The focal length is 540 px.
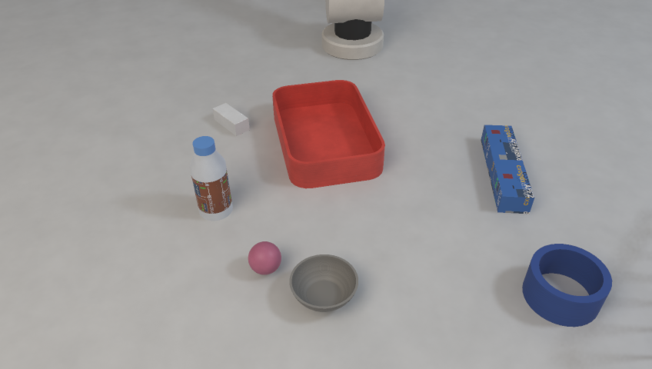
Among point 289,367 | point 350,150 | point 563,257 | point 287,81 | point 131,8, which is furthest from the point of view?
point 131,8

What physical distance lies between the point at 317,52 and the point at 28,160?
24.84 inches

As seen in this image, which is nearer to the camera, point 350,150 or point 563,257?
point 563,257

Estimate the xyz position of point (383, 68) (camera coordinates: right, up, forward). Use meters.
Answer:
(0.124, 0.253, 1.178)

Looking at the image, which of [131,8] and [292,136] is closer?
[292,136]

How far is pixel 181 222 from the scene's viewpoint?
817 millimetres

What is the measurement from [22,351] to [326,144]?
1.807ft

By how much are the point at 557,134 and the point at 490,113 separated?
5.04 inches

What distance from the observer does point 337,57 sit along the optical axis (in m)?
1.21

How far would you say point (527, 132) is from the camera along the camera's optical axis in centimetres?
99.0

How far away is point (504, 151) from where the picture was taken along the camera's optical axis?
889 millimetres

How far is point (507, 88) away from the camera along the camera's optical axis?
1.11 meters

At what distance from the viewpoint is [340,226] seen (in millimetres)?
809

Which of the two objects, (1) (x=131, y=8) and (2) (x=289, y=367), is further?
(1) (x=131, y=8)

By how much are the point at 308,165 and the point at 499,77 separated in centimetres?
53.1

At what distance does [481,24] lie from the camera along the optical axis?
1.34 meters

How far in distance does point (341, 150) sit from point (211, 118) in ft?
0.88

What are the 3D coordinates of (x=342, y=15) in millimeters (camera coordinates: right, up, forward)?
(35, 359, 1156)

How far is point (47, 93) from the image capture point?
3.628ft

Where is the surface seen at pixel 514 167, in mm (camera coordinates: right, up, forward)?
(298, 26, 857)

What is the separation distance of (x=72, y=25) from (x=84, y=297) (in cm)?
89.7

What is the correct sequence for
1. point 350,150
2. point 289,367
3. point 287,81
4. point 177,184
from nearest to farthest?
1. point 289,367
2. point 177,184
3. point 350,150
4. point 287,81

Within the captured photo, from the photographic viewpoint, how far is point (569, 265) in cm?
72.1
